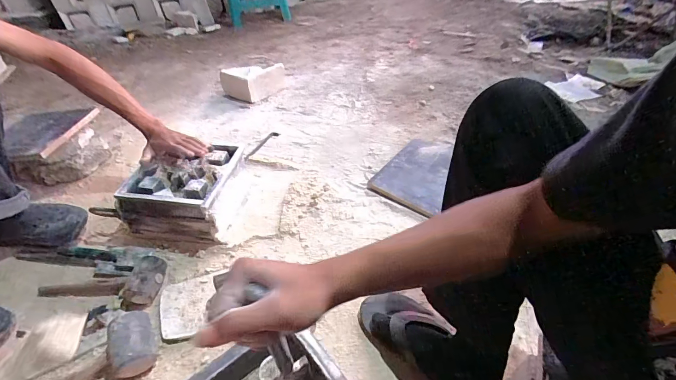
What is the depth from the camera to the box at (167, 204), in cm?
81.6
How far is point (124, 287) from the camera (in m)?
0.654
